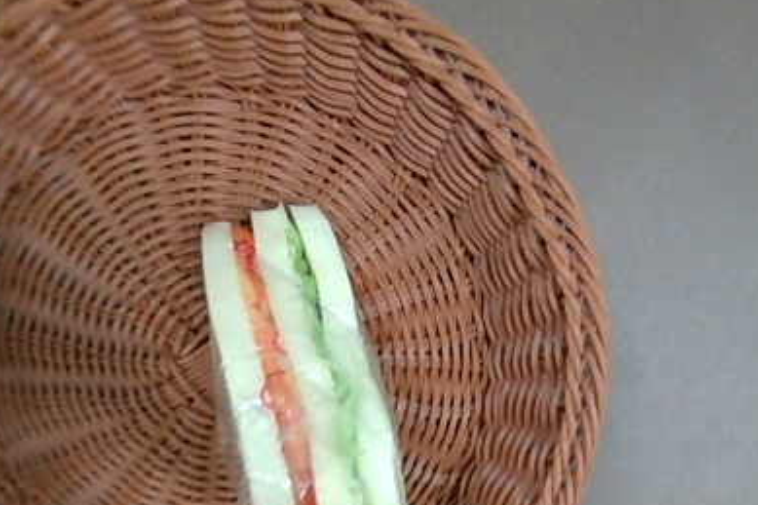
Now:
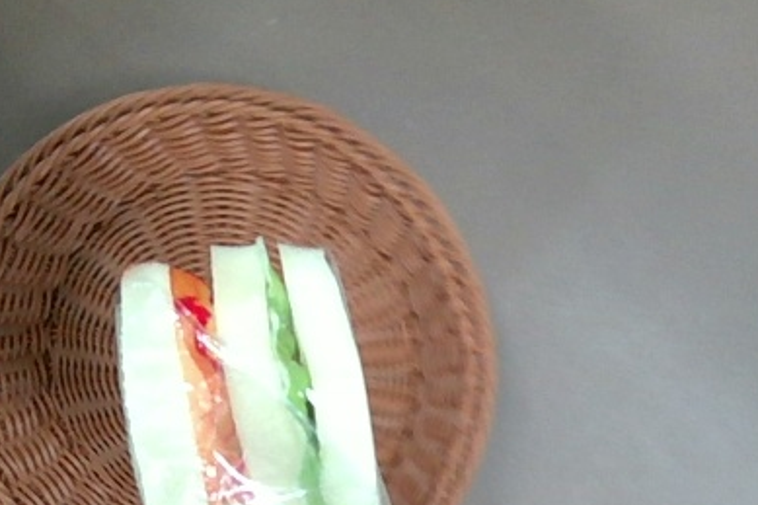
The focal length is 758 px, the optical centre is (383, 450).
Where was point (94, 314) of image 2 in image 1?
[27, 316]
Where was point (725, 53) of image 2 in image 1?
out of view
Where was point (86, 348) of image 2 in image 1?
[23, 363]
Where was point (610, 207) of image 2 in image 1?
[727, 70]
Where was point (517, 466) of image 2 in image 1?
[630, 450]
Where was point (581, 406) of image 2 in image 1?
[711, 356]
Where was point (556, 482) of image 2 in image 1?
[685, 464]
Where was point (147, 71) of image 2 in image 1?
out of view
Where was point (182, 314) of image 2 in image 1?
moved
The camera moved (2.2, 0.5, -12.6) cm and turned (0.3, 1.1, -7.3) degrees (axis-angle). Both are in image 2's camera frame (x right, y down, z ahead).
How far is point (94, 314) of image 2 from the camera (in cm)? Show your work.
Match in image 1: (27, 316)
Lens distortion: small
Corrected for the turn = (27, 316) rotated by (-0.3, -1.1, 7.3) degrees = (29, 273)
Shift in x = 29 − 94 = -65 px
Pixels from centre = 29 − 383 = -354 px
Depth = (focal length × move right − pixels from centre × move ahead) / shift = (758 × 2.2 − (-354) × (-12.6)) / (-65) = (1667.6 − 4460.4) / (-65) = -2792.8 / (-65) = 43.0 cm
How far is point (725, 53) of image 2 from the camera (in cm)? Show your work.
Match in image 1: out of view, so can't triangulate
Depth by eye ≈ 41.9 cm
